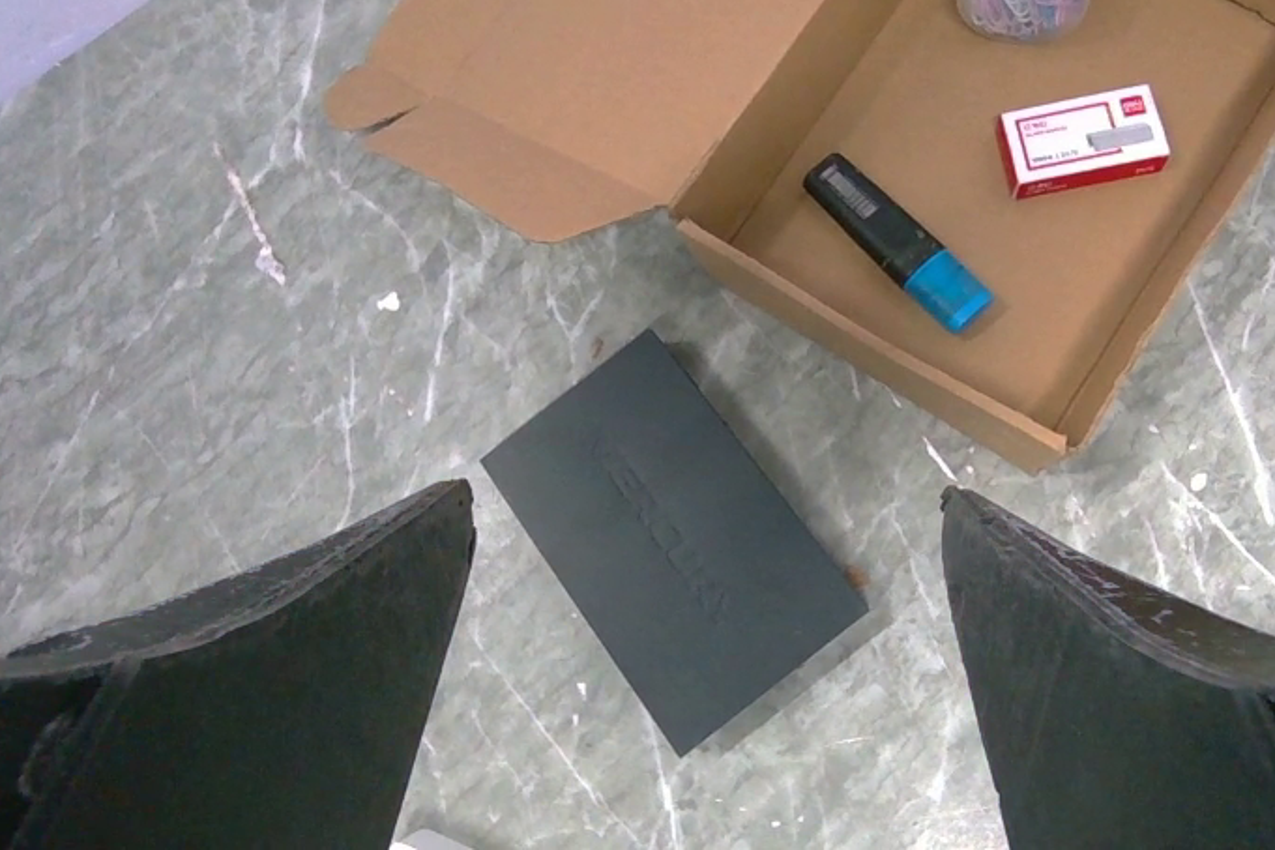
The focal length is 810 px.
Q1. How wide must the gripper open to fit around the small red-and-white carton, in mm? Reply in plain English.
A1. The small red-and-white carton is approximately 40 millimetres in width.

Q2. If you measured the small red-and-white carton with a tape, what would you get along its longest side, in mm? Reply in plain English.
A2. The estimated length of the small red-and-white carton is 72 millimetres.

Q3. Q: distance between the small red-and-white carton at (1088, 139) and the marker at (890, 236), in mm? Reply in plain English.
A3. The distance from the small red-and-white carton at (1088, 139) to the marker at (890, 236) is 101 millimetres.

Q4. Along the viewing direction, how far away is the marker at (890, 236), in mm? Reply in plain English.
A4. The depth of the marker at (890, 236) is 372 millimetres.

